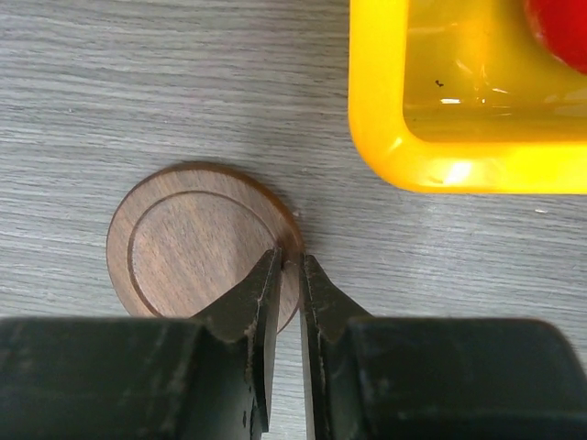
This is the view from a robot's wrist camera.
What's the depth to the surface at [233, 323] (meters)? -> 0.08 meters
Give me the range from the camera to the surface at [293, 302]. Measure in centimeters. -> 16 centimeters
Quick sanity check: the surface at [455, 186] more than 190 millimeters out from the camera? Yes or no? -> no
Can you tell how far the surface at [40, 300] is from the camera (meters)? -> 0.18 meters
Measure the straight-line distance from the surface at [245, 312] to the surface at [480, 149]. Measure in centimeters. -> 7 centimeters
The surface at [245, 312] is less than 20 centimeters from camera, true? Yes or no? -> yes
